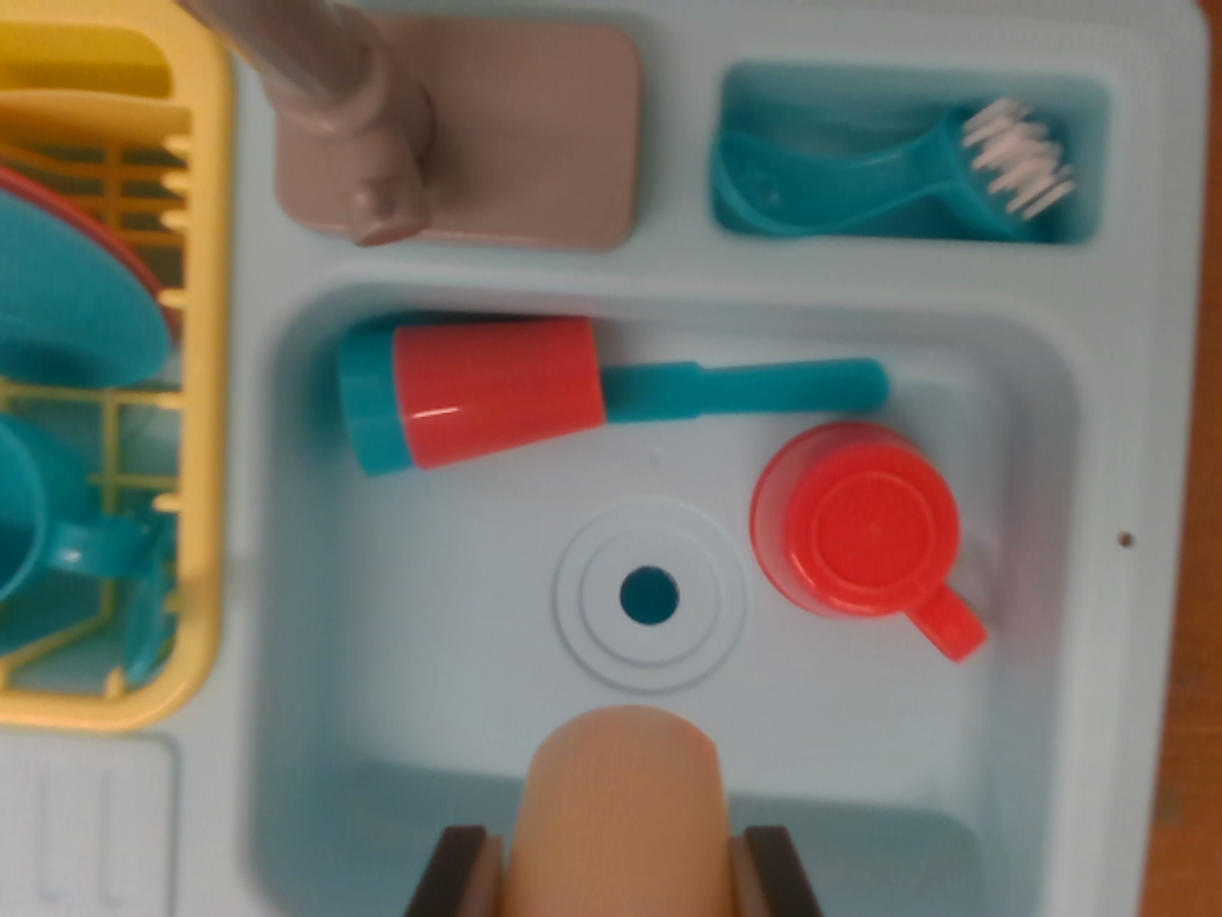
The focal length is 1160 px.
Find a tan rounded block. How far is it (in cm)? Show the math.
Pixel: (621, 835)
Opposite edges: (520, 811), (726, 811)
Apparent size = 726 − 520 = 206 px
Physical size ≈ 2.7 cm
Depth = focal length × physical size / apparent size = 1160 × 2.7 / 206 = 15.2 cm
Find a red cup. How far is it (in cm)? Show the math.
Pixel: (854, 516)
Opposite edges: (853, 615), (912, 446)
Apparent size = √((912 − 853)² + (615 − 446)²) = 179 px
Physical size ≈ 4.7 cm
Depth = focal length × physical size / apparent size = 1160 × 4.7 / 179 = 30.5 cm
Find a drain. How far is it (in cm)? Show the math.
Pixel: (652, 583)
Opposite edges: (556, 596), (745, 596)
Apparent size = 745 − 556 = 189 px
Physical size ≈ 5.7 cm
Depth = focal length × physical size / apparent size = 1160 × 5.7 / 189 = 35.0 cm
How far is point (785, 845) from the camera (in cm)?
14.0
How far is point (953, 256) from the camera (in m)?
0.282
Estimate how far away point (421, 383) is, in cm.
31.0
